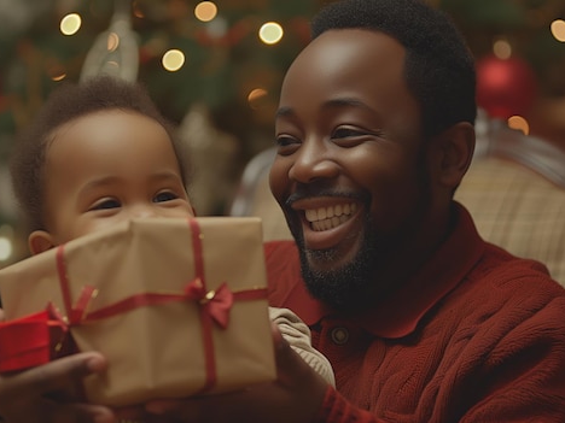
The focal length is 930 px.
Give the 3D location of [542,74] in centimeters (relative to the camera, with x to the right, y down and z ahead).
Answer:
(74, -39, 262)

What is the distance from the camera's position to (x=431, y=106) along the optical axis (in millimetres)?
1205

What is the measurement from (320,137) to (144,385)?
491mm

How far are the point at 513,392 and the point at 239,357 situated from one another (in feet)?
1.20

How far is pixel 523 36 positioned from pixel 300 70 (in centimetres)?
158

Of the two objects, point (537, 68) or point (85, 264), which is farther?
point (537, 68)

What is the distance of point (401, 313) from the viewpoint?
3.92ft

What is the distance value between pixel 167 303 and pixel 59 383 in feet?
0.39

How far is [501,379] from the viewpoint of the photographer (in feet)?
3.51

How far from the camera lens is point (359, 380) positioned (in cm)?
117

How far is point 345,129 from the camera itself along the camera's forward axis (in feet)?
3.83

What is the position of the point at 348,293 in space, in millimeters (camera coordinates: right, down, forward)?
(85, 106, 1204)

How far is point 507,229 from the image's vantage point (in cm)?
161

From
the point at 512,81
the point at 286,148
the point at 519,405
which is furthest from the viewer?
the point at 512,81

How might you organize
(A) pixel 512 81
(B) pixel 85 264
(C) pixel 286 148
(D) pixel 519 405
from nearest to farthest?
(B) pixel 85 264, (D) pixel 519 405, (C) pixel 286 148, (A) pixel 512 81

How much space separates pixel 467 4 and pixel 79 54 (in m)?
1.16

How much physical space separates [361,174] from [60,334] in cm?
45

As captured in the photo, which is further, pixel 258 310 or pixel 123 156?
pixel 123 156

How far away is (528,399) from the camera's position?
1.03 m

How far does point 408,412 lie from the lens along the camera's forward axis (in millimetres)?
1102

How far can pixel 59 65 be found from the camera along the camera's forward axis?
2.78m

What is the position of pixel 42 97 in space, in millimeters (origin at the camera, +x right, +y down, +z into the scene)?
(-718, -344, 2815)

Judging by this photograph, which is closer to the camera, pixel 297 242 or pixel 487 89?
pixel 297 242
